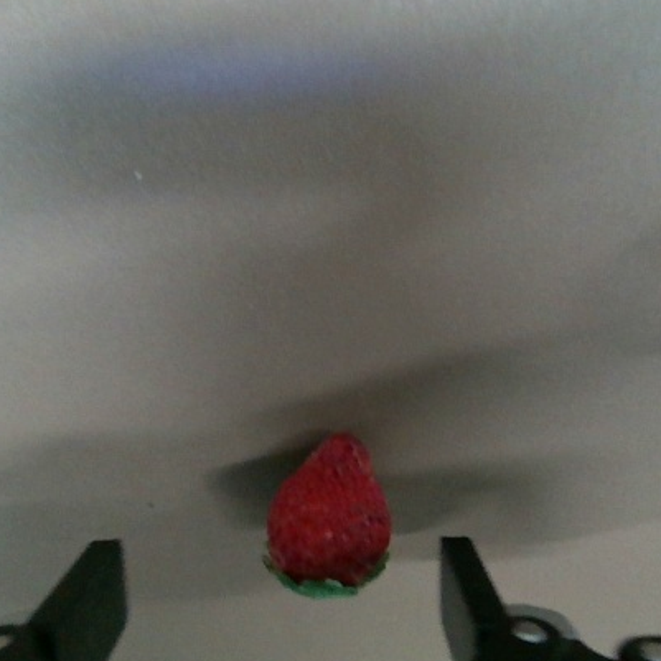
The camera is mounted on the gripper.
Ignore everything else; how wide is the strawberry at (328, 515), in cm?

about 2.8 cm

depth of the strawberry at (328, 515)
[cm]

about 14.4 cm

